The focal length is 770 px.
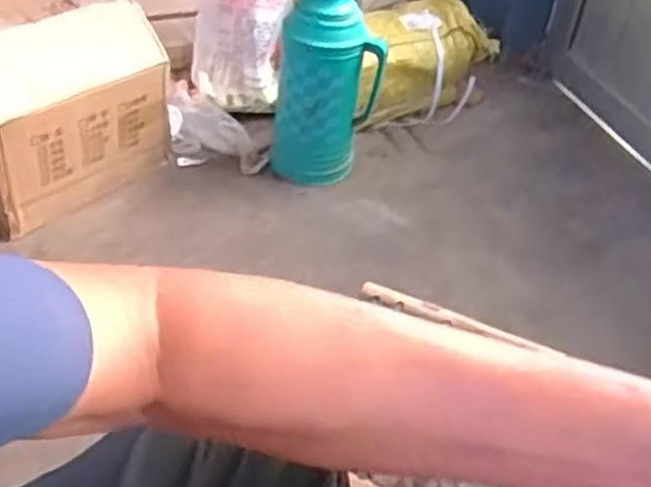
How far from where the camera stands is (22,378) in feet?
0.877

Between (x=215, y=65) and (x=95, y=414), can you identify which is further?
(x=215, y=65)

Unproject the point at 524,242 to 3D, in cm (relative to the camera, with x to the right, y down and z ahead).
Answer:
(35.5, -0.2, 137.6)

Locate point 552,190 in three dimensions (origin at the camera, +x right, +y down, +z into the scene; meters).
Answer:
(0.431, -0.103, 1.466)

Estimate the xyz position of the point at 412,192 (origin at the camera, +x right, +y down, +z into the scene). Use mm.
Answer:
(157, -93, 1387)

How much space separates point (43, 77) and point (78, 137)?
101mm

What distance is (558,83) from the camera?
1.673 m

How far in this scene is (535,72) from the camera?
1.701m

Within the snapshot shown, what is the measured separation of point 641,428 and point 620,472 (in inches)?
0.86

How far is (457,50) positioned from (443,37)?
4.1 centimetres

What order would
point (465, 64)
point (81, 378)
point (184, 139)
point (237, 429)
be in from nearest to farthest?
point (81, 378)
point (237, 429)
point (184, 139)
point (465, 64)

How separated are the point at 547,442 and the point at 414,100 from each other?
1.284m

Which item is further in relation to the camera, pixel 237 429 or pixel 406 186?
pixel 406 186

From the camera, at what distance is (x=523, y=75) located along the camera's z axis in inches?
66.78

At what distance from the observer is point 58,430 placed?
1.012 feet

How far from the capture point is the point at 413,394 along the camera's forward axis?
307 mm

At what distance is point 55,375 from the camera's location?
0.278 metres

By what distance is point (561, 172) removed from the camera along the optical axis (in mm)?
1503

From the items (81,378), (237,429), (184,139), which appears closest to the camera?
(81,378)

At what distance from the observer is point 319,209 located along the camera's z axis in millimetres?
1371

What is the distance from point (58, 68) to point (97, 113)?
86mm

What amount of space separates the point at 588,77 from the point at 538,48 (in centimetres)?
13.2

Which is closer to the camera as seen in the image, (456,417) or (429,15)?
(456,417)
